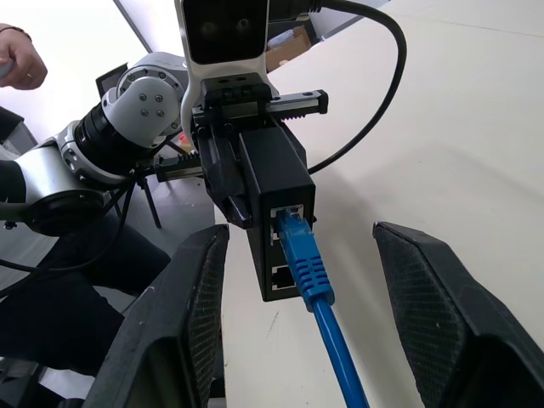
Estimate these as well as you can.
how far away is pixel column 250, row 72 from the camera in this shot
As far as I can tell, pixel column 250, row 72 is 17.9 cm from the camera.

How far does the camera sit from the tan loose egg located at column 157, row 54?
I can't tell, because I don't see any tan loose egg.

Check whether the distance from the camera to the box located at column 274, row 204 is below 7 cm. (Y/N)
N

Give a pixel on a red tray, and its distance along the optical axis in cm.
I can't answer that: there isn't a red tray in the photo.

